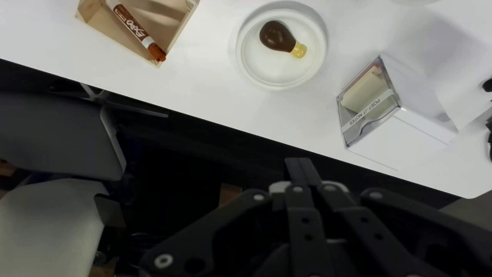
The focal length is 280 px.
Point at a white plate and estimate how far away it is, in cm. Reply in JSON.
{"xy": [277, 71], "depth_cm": 51.5}
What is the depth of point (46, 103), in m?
0.96
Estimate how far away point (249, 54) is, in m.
0.49
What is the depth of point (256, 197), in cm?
11.9
